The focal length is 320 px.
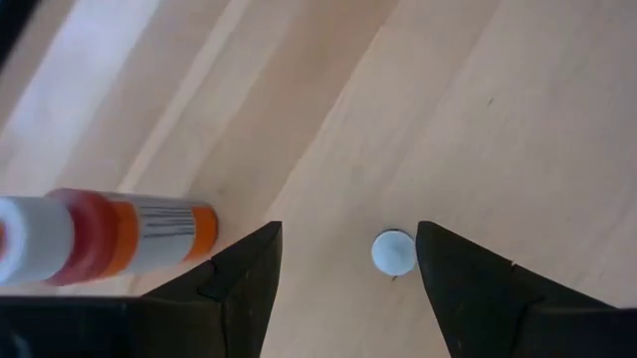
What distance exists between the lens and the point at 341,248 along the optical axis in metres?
0.167

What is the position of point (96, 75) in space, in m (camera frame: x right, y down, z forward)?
(-0.155, -0.074, 0.219)

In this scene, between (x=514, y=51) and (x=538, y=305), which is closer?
(x=538, y=305)

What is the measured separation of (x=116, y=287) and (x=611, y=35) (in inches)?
11.67

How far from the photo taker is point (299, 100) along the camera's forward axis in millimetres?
182

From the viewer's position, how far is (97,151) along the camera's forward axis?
0.692 ft

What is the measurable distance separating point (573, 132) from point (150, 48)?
24.7 centimetres

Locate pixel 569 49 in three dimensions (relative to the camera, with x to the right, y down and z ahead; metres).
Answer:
(0.119, -0.064, 0.153)

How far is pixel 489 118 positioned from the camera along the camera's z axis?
0.158 m

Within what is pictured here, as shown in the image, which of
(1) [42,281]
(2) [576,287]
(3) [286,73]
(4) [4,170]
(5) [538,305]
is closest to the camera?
(5) [538,305]

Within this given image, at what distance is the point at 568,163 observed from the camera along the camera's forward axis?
14.8 centimetres

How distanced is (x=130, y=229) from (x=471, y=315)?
0.392 ft

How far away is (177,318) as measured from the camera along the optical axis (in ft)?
0.143

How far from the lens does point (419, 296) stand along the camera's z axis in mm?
156

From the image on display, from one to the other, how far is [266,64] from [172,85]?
6.4 cm

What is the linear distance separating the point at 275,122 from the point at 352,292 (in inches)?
4.00

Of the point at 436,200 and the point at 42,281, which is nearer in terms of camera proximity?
the point at 42,281

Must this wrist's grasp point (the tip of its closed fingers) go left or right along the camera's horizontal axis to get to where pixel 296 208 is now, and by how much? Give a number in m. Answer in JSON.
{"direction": "left", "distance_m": 0.024}

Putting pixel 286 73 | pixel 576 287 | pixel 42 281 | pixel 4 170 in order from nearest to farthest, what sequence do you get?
pixel 42 281 < pixel 576 287 < pixel 286 73 < pixel 4 170

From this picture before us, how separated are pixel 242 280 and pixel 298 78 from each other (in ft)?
0.465

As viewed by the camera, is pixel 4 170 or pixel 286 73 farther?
pixel 4 170

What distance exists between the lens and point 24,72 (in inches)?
9.22

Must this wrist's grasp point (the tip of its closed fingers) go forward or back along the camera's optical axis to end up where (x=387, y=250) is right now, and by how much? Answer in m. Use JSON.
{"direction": "forward", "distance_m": 0.049}

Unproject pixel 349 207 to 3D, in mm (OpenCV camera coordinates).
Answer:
(15, 13, 169)

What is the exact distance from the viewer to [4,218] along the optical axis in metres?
0.094

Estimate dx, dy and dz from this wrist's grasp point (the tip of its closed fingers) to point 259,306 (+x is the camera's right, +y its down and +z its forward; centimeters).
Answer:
(-2.6, 1.2, -2.9)

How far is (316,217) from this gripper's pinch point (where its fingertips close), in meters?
0.064
